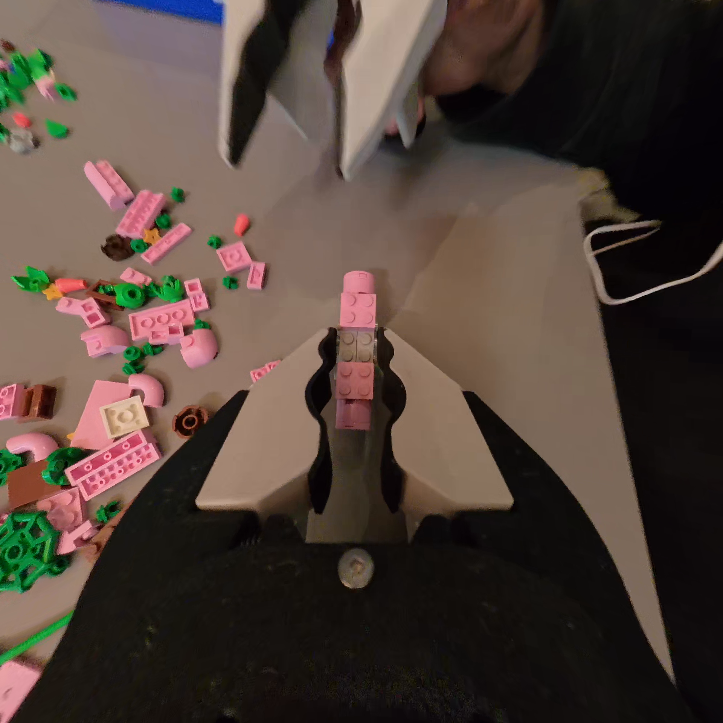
<question>please estimate depth for the point at (296, 496)
Use a full sentence.</question>
<answer>In camera coordinates, the point at (296, 496) has a depth of 67 millimetres.</answer>
<question>Please identify which of the point at (196, 467) and the point at (118, 211) is nearest the camera. Use a full sentence.</question>
<answer>Between the point at (196, 467) and the point at (118, 211), the lens is nearest to the point at (196, 467).</answer>
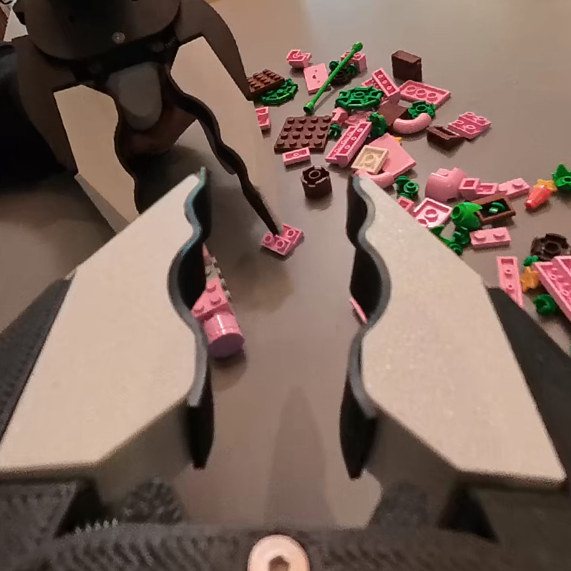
<question>please estimate depth for the assembly at (217, 313)
Use a full sentence.</question>
<answer>In camera coordinates, the assembly at (217, 313) has a depth of 218 millimetres.</answer>
<question>Please identify which of the point at (93, 112) and the point at (383, 405) is nearest the camera. Use a full sentence.</question>
<answer>Between the point at (93, 112) and the point at (383, 405), the lens is nearest to the point at (383, 405).</answer>
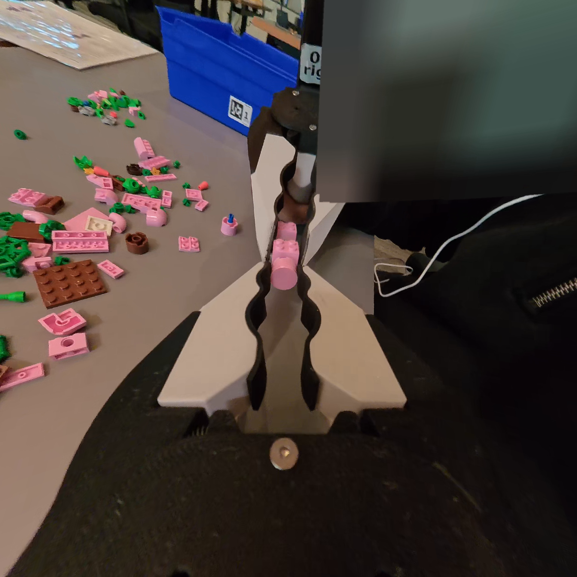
<question>please estimate depth for the point at (59, 403)
Use a full sentence.</question>
<answer>In camera coordinates, the point at (59, 403) has a depth of 127 millimetres.</answer>
<question>Please identify which of the point at (82, 152) and the grey table at (156, 312) is nearest the camera. Use a full sentence.</question>
<answer>Between the point at (82, 152) and the grey table at (156, 312), the lens is nearest to the grey table at (156, 312).</answer>
